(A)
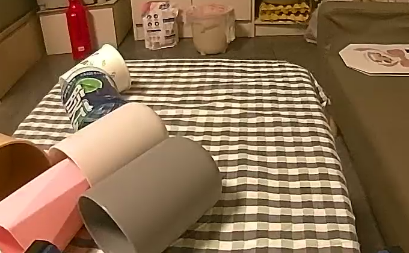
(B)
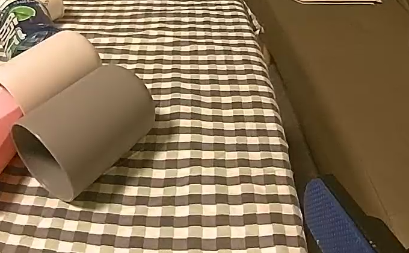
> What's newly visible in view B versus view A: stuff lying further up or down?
Down
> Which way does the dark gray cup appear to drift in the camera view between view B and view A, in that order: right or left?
Right
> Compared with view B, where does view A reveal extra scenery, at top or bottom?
Top
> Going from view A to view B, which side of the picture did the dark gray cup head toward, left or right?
Left
